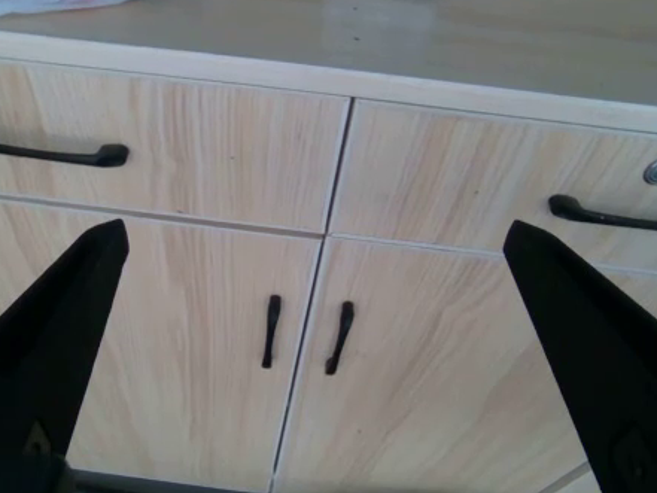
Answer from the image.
Depth comparison between the surface at (431, 295) and the surface at (285, 444): which is farther?
a: the surface at (431, 295)
b: the surface at (285, 444)
Answer: b: the surface at (285, 444)
Of the two, the surface at (36, 188) and the surface at (243, 416), which one is farther back?
a: the surface at (36, 188)
b: the surface at (243, 416)
Answer: b: the surface at (243, 416)
Check if the surface at (94, 52) is closer to camera than the surface at (623, 203).
a: Yes
b: No
Answer: a: Yes
i need the depth for the surface at (522, 20)
a: 20.7 centimetres
b: 38.2 centimetres
c: 11.2 centimetres
Answer: b: 38.2 centimetres
How distant is the surface at (94, 52) from the surface at (243, 416)?
a: 51.8 centimetres
b: 134.1 centimetres
c: 83.3 centimetres
Answer: a: 51.8 centimetres
